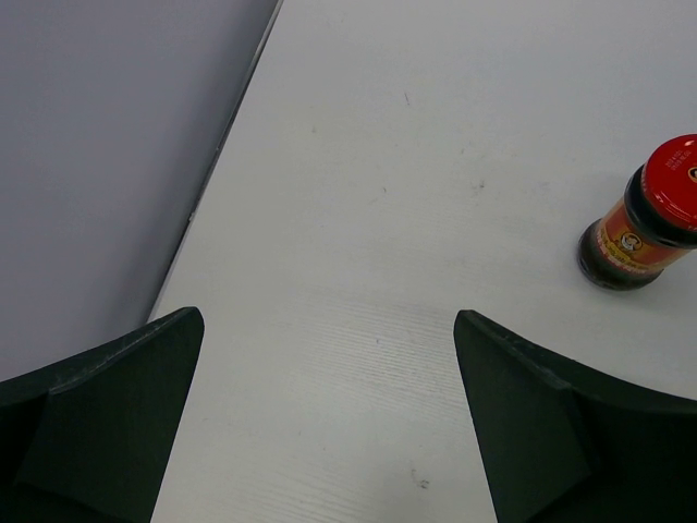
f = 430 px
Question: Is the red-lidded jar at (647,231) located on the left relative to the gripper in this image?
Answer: no

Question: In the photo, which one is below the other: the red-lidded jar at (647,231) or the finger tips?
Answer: the finger tips

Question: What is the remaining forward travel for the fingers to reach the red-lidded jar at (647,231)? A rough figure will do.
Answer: ~4 inches

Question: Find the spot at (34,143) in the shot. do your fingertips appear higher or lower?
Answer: lower

